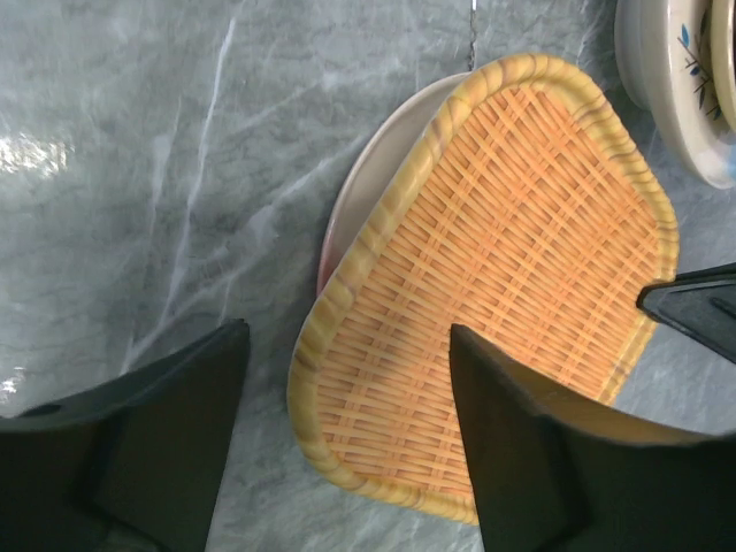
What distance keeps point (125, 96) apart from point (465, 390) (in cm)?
14.0

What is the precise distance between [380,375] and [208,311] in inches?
2.82

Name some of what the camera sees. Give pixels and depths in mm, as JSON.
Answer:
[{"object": "pale plate", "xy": [368, 173], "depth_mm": 194}]

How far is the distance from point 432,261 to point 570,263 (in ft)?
0.322

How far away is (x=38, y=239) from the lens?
0.137 meters

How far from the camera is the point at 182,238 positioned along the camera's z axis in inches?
6.30

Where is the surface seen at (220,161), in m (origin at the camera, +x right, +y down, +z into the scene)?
(-0.053, -0.043, 0.164)

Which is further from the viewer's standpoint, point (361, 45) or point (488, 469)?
point (361, 45)

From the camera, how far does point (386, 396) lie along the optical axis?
18.6 cm

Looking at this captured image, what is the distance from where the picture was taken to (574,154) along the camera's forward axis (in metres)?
0.227

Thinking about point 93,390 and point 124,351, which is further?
point 124,351

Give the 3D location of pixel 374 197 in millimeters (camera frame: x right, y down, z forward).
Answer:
(3, -36, 196)

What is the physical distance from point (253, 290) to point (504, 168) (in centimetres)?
12.5

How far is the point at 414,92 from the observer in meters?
0.207

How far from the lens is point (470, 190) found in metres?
0.199

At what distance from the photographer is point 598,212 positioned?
24.6cm

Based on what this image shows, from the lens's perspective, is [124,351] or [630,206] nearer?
[124,351]

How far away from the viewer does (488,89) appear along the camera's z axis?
17.7 centimetres
